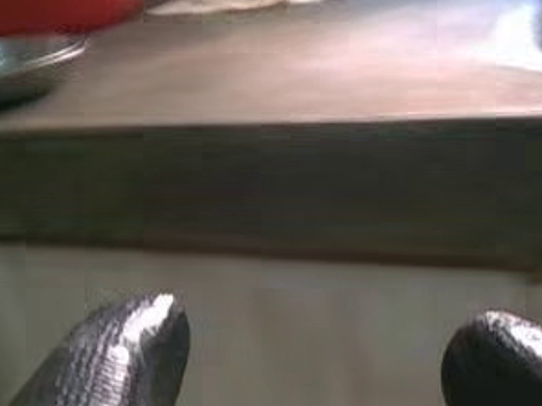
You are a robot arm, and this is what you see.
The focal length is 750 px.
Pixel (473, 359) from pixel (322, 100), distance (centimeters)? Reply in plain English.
It's about 36.2cm.
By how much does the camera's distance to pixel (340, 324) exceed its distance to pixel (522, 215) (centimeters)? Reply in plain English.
9.5cm farther.
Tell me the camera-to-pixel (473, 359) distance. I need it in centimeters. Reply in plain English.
9.7cm, roughly.
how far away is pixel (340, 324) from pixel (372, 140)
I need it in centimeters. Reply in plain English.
Looks like 14.0cm.
